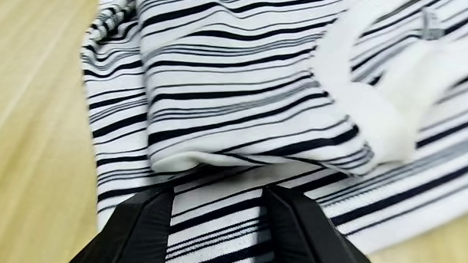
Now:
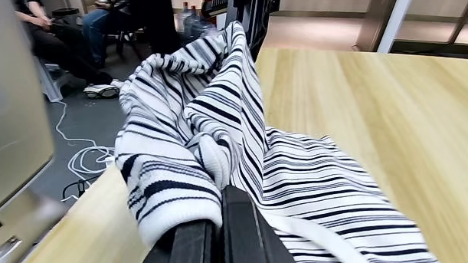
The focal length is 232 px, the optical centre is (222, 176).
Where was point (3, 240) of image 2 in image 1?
out of view
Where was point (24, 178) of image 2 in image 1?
out of view
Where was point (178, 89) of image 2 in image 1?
out of view
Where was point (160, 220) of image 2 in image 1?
moved
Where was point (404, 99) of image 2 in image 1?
out of view
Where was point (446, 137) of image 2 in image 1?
out of view
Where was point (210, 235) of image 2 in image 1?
on the gripper
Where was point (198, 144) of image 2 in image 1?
moved
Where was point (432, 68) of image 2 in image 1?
out of view
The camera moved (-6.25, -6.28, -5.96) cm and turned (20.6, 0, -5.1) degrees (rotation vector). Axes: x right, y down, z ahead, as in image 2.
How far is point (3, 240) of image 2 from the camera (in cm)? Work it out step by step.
Match in image 1: out of view, so can't triangulate
Estimated depth ≈ 18.0 cm
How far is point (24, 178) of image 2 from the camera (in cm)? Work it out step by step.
Match in image 1: out of view, so can't triangulate
Estimated depth ≈ 17.7 cm
